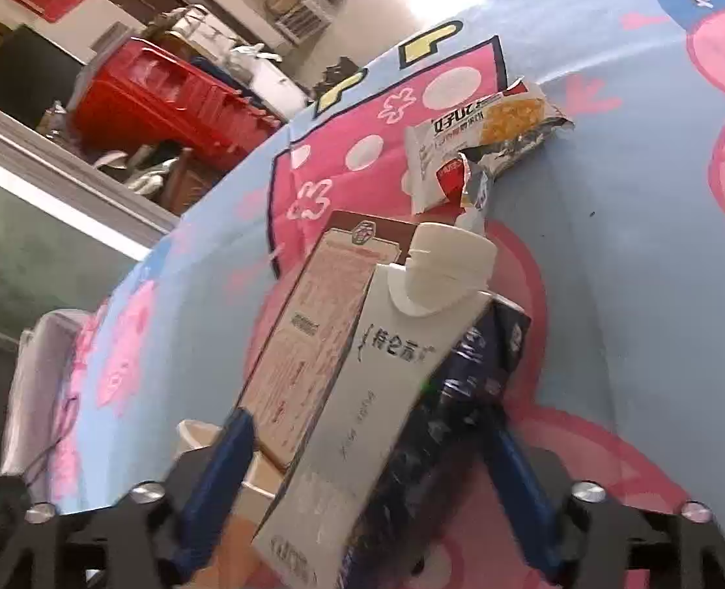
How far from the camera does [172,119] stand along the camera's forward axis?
1041mm

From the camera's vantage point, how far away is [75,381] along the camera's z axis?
541mm

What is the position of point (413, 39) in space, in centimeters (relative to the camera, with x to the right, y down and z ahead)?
(4.1, -21.1, 27.9)

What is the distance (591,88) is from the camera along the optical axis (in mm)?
160

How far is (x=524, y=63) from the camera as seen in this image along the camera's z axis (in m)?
0.194

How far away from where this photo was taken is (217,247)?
0.333 m

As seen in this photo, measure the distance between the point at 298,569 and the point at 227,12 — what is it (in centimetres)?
319.1

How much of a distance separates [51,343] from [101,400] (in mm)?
338

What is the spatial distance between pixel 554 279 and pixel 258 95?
5.466 feet

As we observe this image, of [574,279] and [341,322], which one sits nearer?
[574,279]

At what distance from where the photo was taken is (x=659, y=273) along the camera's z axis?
0.383 feet

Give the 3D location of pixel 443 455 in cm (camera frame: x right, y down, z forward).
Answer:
(2.5, 4.8, 11.2)

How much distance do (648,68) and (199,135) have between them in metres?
1.227

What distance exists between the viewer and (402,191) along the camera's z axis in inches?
8.33

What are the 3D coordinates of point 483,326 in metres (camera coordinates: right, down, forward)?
(0.035, 0.009, 0.110)

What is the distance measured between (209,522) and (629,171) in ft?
0.628

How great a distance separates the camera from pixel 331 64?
2065 millimetres

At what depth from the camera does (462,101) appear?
21.2cm

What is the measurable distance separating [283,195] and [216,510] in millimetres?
247

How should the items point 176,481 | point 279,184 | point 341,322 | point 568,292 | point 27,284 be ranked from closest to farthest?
1. point 176,481
2. point 568,292
3. point 341,322
4. point 279,184
5. point 27,284

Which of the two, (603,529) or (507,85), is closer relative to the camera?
(603,529)

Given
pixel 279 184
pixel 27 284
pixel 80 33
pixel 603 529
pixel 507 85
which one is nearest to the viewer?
pixel 603 529
